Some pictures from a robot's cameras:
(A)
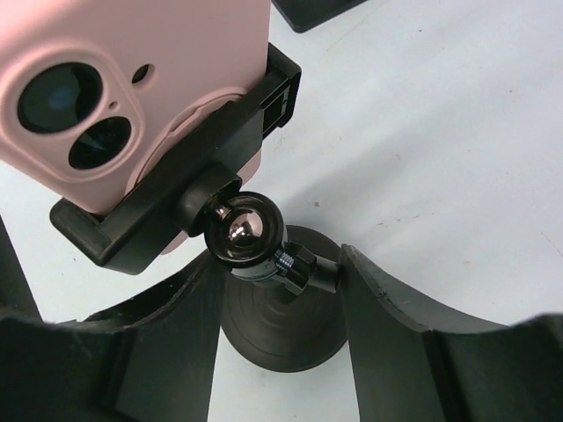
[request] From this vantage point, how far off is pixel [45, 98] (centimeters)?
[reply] 6.4
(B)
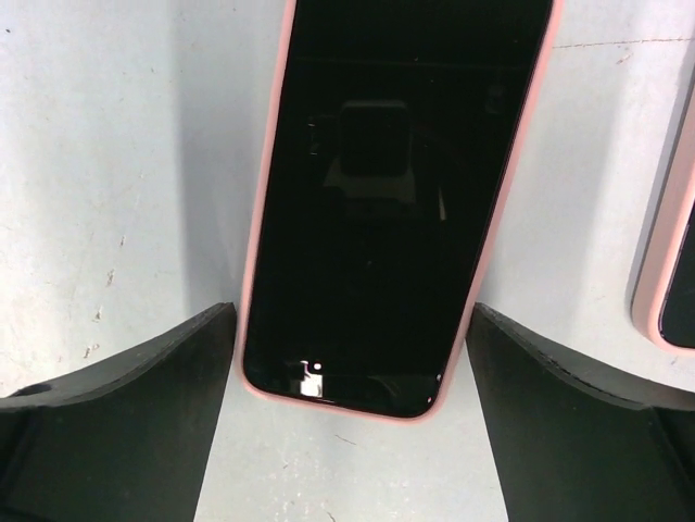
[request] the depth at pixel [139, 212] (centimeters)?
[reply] 14.4
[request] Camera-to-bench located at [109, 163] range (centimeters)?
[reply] 13.9
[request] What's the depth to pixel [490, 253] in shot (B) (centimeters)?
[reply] 13.6
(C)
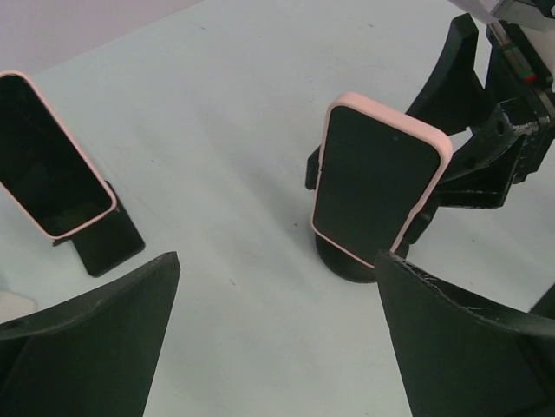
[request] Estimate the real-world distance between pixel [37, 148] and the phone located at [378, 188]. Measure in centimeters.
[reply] 30.6
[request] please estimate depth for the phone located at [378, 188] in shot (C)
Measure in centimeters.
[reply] 22.8
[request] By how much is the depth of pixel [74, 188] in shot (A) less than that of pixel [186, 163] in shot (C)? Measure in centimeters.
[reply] 38.0
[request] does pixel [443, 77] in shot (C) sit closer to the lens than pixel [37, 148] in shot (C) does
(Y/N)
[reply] Y.
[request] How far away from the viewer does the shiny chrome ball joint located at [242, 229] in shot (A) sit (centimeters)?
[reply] 11.6
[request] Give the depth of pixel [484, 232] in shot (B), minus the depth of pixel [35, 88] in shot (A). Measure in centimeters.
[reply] 7.0
